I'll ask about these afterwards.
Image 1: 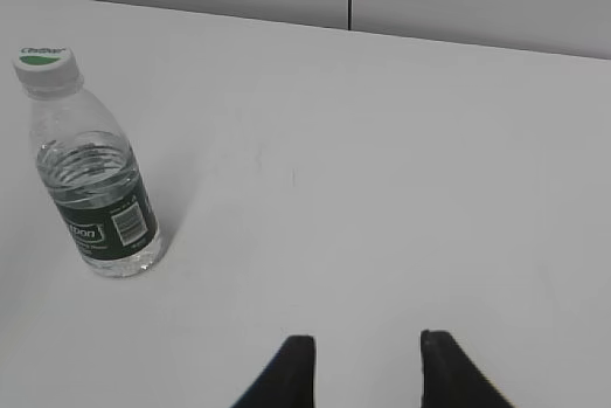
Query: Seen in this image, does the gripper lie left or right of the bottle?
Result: right
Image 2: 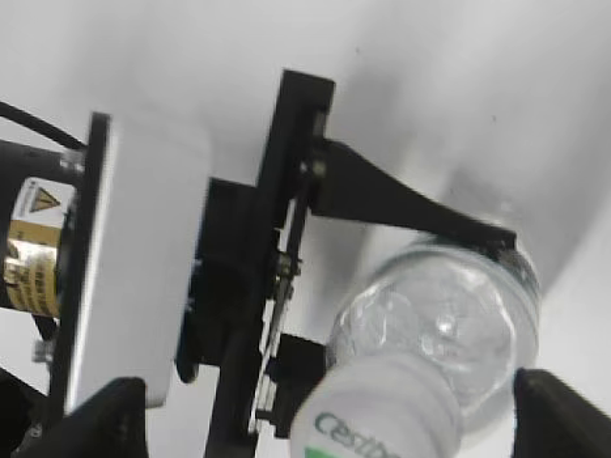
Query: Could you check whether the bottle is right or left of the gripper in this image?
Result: right
